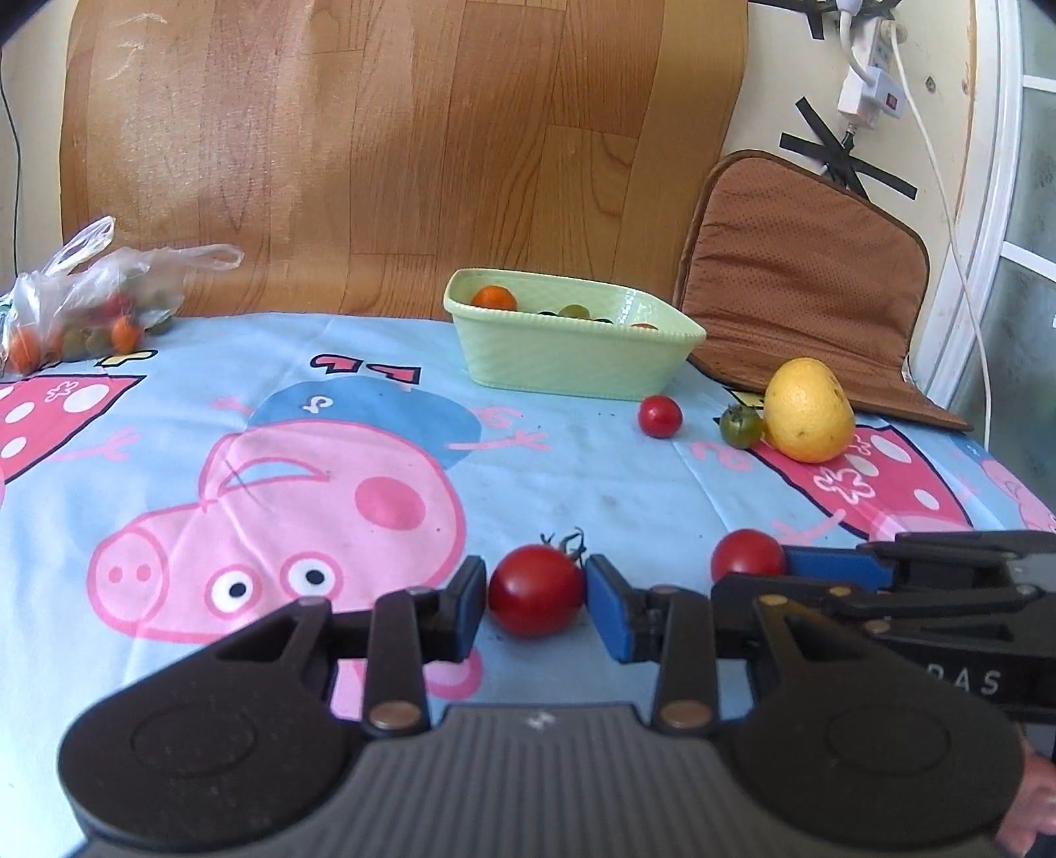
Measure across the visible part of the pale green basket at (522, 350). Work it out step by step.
True size ≈ 14.8 cm
Edge pixels: (455, 324), (692, 349)
Size in pixels = √((692 - 455)² + (349 - 324)²) = 238 px
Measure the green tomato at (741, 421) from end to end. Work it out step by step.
True size ≈ 2.7 cm
Edge pixels: (741, 404), (741, 449)
Size in pixels = 449 - 404 = 45 px
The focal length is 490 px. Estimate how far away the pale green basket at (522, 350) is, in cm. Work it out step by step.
Depth = focal length × true size / size in pixels = 490 × 14.8 / 238 = 30.5 cm
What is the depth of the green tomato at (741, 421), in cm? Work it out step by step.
Depth = focal length × true size / size in pixels = 490 × 2.7 / 45 = 29.4 cm
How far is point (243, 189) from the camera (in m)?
0.373
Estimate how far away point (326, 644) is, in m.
0.085
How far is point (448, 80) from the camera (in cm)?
33.9
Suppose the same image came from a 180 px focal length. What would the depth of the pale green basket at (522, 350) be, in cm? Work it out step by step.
Depth = focal length × true size / size in pixels = 180 × 14.8 / 238 = 11.2 cm
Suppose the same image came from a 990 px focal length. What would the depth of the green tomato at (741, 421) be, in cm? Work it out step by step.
Depth = focal length × true size / size in pixels = 990 × 2.7 / 45 = 59.4 cm
